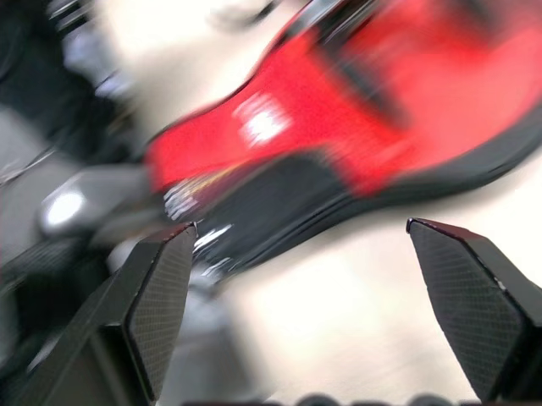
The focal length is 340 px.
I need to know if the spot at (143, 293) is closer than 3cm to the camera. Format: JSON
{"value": false}

